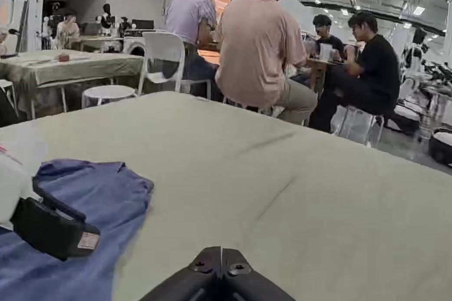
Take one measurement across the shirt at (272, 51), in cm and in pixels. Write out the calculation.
Actual size ≈ 51.8 cm
Edges: (220, 47), (306, 55)
Size in the image = √((306 - 220)² + (55 - 47)²) = 86 px
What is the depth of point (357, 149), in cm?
81.4
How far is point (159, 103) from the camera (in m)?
1.061
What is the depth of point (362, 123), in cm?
208.2
